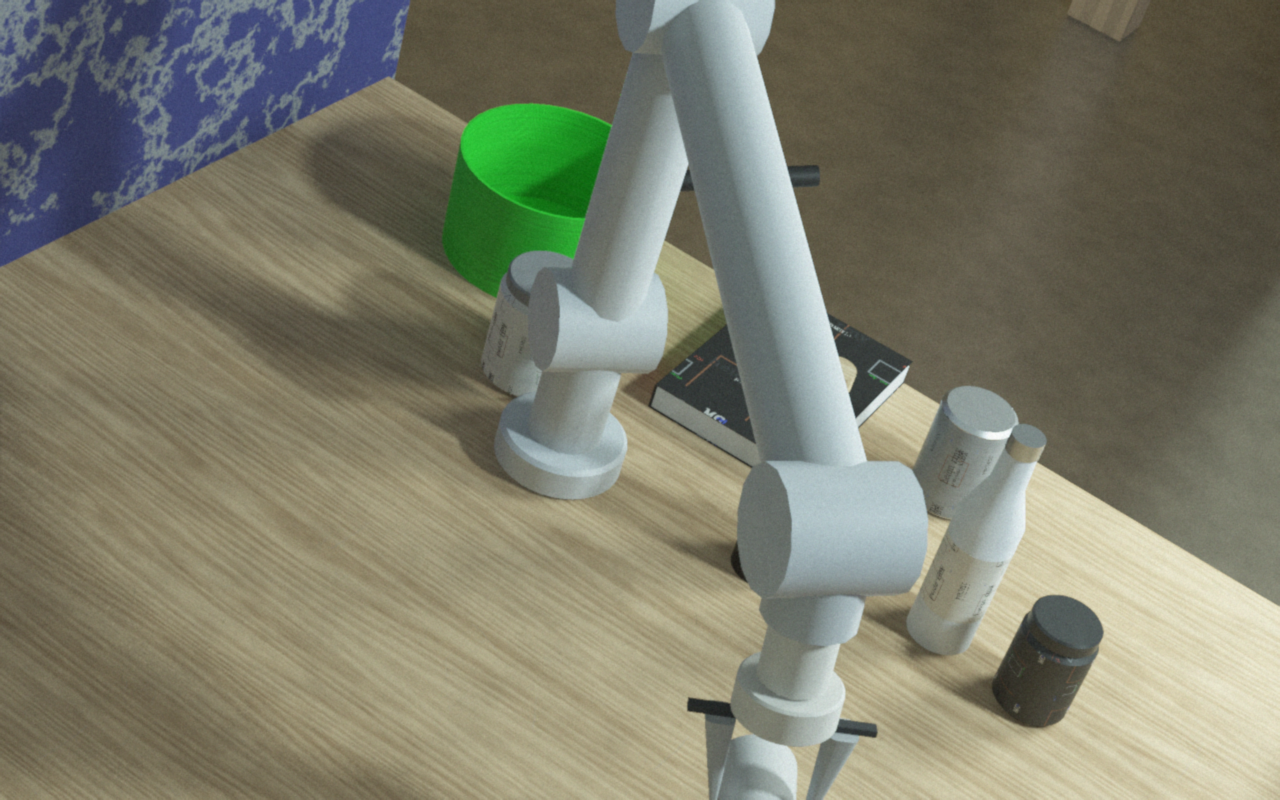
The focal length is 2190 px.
Need depth of the bottle located at 976,550 from the camera. Answer: 1.85 metres.
How far off is the can located at 961,446 from whoever took this picture? Answer: 2.01 metres.
Is it the case that pixel 703,10 lies farther from the camera than pixel 535,230? Reply YES or NO. Answer: NO.
I need the actual distance from pixel 703,10 to the bottle located at 976,550, not the on-screen one. Answer: 0.52 metres.
Need to know the nearer one: the jar located at 1048,660 or pixel 1002,135. Answer: The jar located at 1048,660.
